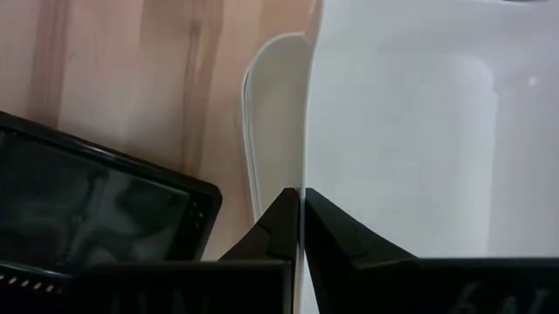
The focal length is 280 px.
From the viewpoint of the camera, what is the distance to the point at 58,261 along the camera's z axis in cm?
20.8

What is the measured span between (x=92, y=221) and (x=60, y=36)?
0.451ft

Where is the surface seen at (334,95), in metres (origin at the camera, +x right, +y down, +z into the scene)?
(0.034, -0.036, 0.171)

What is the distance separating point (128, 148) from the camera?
22.7 centimetres

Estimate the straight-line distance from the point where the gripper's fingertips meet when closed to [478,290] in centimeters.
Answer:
7.4

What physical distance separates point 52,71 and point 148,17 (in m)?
0.080

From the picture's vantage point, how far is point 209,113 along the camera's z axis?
0.796 feet

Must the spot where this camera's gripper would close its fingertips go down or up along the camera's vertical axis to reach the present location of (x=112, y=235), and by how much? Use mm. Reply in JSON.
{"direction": "down", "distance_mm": 40}

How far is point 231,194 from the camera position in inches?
9.97

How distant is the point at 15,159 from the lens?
18.1 cm

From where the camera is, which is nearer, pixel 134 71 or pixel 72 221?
pixel 72 221

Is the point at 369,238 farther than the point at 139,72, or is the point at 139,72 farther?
the point at 139,72

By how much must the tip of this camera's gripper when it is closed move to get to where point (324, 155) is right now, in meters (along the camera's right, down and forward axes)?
(0.019, -0.019, 0.070)

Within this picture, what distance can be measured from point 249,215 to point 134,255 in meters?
0.095

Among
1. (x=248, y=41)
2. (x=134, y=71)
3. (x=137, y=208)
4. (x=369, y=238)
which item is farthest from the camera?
(x=248, y=41)

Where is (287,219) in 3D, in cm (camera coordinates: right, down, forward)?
(0.3, 1.7, 7.8)

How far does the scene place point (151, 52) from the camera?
226mm

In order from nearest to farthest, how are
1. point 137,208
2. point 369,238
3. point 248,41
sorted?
point 369,238, point 137,208, point 248,41

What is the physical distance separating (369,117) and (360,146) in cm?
1.9

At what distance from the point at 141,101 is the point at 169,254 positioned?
12.0 centimetres

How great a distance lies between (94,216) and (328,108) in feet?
0.588

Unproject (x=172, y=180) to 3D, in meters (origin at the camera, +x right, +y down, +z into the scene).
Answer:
(-0.067, 0.016, 0.181)

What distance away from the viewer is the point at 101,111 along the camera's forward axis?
219 mm

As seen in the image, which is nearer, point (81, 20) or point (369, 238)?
point (369, 238)

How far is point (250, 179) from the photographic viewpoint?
0.828 feet

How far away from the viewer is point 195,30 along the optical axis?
0.234 metres

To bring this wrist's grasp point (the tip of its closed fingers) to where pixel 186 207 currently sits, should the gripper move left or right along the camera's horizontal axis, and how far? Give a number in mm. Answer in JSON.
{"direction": "left", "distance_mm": 72}
